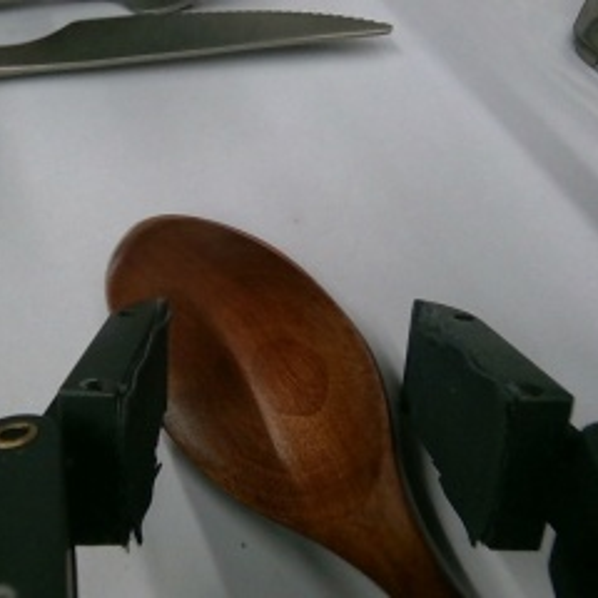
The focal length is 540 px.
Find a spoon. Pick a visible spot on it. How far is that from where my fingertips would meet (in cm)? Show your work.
Where the fingertips would meet: pixel (276, 330), depth ≈ 11.2 cm
Spoon: pixel (275, 419), depth ≈ 9.8 cm
Forward = object depth - fingertip depth = 9.8 - 11.2 = -1.4 cm
Right of the fingertips ≈ -0.1 cm
Down from the fingertips ≈ 1.5 cm
Straight-line distance = √(forward² + right² + down²) = √((-1.4)² + (-0.1)² + 1.5²) = 2.1 cm
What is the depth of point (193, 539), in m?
0.102
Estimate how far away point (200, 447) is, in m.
0.102
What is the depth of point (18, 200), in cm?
14.5
